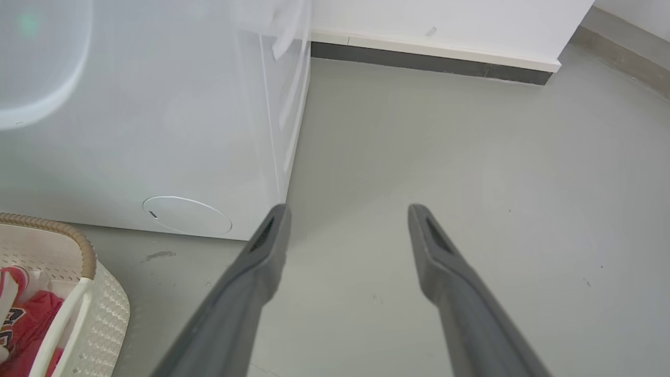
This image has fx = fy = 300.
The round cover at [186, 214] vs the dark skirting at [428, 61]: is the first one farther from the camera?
No
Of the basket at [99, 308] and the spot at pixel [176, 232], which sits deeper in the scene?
spot at pixel [176, 232]
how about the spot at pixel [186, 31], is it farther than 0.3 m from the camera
No
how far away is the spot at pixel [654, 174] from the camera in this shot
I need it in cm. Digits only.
65.6
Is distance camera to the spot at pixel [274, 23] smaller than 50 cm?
Yes
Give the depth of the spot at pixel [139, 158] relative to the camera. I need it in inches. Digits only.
12.3
